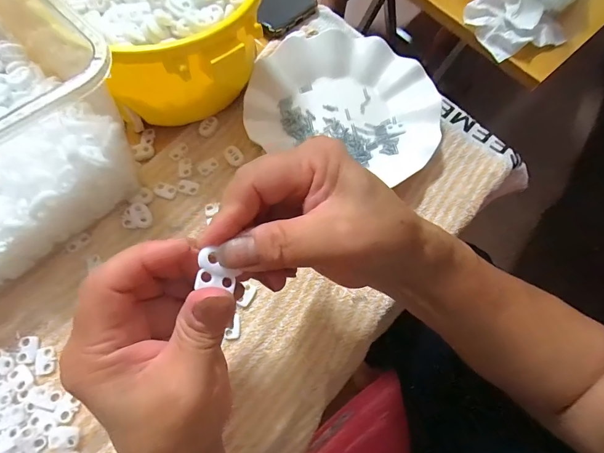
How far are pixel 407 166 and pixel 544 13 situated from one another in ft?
1.017

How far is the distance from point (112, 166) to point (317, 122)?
0.615 feet

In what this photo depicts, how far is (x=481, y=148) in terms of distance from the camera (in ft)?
1.152

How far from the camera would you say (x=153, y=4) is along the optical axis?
0.279 m

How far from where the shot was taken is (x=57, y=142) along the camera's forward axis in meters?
0.237

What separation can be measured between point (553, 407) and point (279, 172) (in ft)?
0.832

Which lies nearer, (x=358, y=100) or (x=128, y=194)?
(x=128, y=194)

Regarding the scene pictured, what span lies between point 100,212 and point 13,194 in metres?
0.054

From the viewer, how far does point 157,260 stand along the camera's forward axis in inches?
6.03

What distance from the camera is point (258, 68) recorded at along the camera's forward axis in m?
0.335

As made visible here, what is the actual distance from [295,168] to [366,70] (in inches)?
9.99

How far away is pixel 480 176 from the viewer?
33.7 centimetres

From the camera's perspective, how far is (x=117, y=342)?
0.493 ft

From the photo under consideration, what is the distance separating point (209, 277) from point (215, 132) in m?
0.210

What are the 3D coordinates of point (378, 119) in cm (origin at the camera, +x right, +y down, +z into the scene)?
(7.7, -10.7, 34.5)

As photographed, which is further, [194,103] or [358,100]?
[358,100]

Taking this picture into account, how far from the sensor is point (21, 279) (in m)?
0.259

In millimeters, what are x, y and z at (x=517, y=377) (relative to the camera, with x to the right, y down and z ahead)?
(154, 108, 245)

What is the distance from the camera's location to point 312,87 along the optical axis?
1.166 ft

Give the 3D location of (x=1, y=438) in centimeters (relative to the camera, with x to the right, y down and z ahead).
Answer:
(-19.4, 13.7, 22.0)

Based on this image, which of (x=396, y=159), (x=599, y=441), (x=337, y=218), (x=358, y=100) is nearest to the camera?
(x=337, y=218)

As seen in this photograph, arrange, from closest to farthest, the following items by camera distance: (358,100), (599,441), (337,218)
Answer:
(337,218), (599,441), (358,100)

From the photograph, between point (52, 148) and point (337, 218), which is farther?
point (52, 148)
